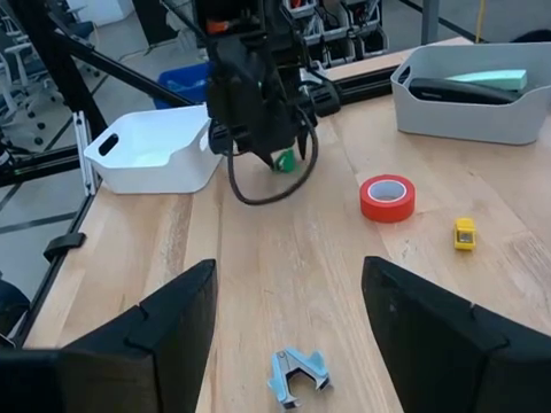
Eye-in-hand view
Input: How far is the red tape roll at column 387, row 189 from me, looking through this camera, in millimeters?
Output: 442 mm
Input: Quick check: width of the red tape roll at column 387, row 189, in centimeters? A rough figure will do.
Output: 6 cm
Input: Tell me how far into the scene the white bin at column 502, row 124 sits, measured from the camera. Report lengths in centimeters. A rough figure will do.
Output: 46 cm
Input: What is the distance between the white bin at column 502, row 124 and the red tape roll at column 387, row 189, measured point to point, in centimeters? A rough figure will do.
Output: 17 cm
